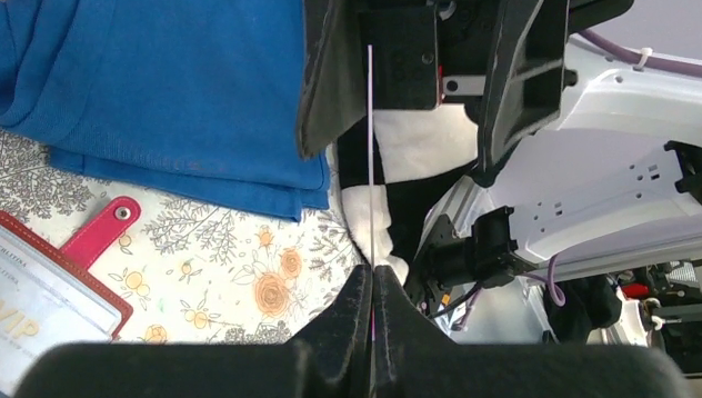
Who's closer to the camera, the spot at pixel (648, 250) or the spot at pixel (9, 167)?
The spot at pixel (9, 167).
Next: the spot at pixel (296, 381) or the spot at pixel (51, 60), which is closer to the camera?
The spot at pixel (296, 381).
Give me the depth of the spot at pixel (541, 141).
83.0 cm.
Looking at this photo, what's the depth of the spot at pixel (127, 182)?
36.1 cm.
